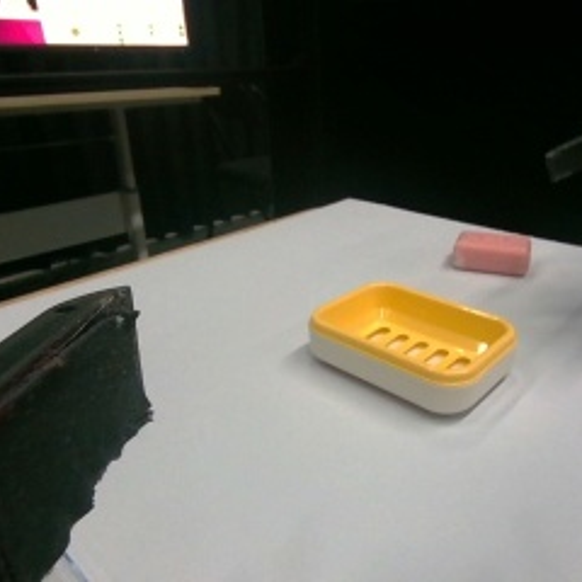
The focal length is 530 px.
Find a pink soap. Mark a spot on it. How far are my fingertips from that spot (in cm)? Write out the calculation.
Where the fingertips would meet: pixel (397, 321), depth: about 11.2 cm
Pink soap: pixel (486, 250), depth: about 53.3 cm
Forward = object depth - fingertip depth = 53.3 - 11.2 = 42.1 cm
Right of the fingertips: about 13.1 cm
Down from the fingertips: about -4.6 cm
Straight-line distance = sqrt(forward^2 + right^2 + down^2) = sqrt(42.1^2 + 13.1^2 + (-4.6)^2) = 44.3 cm
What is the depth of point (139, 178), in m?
2.145
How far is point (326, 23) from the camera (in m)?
1.120
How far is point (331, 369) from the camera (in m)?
0.375
